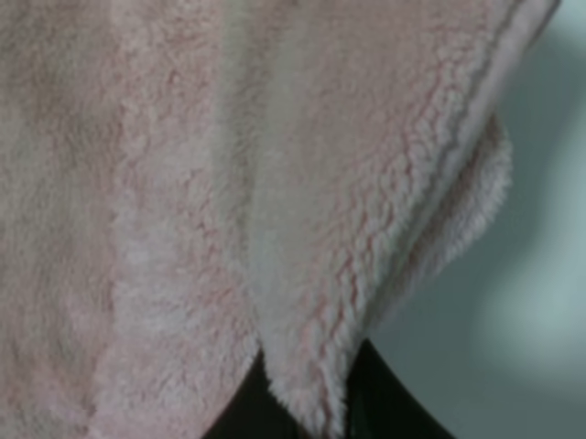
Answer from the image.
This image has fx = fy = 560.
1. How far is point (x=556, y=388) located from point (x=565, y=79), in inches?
4.2 inches.
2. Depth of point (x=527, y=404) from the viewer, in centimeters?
19.8 centimeters.
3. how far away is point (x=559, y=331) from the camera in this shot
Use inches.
7.7 inches.
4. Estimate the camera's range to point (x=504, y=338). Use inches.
7.7 inches.
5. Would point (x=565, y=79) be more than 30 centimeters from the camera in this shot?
No.
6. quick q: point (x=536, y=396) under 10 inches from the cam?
Yes.
